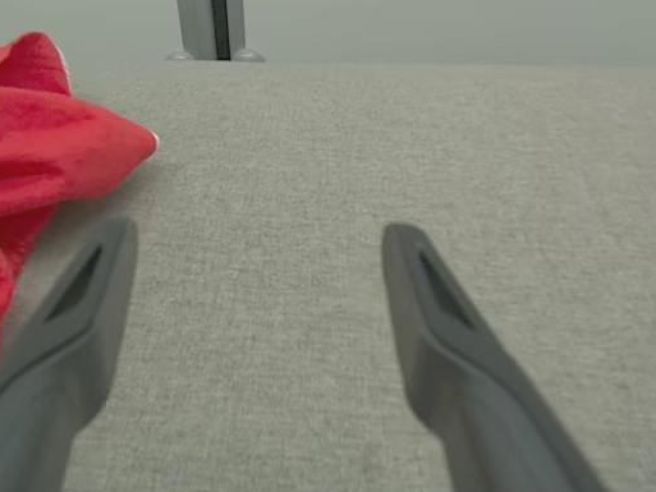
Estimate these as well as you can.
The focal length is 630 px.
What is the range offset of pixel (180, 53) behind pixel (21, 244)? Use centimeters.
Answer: 45.6 cm
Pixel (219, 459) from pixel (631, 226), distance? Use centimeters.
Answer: 17.3 cm
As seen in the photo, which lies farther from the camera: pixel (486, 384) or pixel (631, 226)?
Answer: pixel (631, 226)
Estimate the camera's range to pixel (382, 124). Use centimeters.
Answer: 30.3 cm
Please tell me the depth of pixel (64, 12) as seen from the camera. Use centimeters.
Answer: 63.3 cm
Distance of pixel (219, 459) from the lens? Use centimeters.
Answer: 16.4 cm
